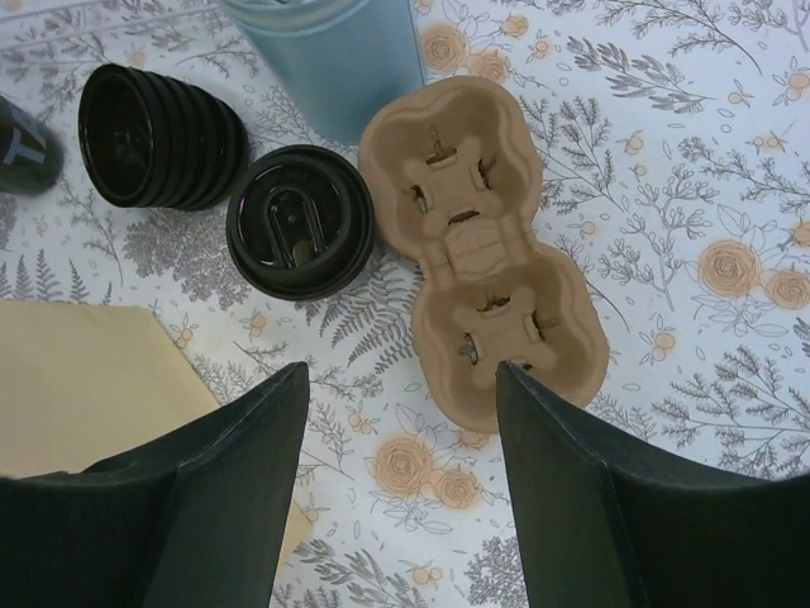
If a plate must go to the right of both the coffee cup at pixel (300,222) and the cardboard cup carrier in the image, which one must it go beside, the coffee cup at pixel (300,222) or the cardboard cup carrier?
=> the cardboard cup carrier
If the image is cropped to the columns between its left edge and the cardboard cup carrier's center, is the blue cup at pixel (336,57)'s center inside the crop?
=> yes
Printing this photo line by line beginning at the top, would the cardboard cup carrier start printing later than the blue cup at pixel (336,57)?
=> yes
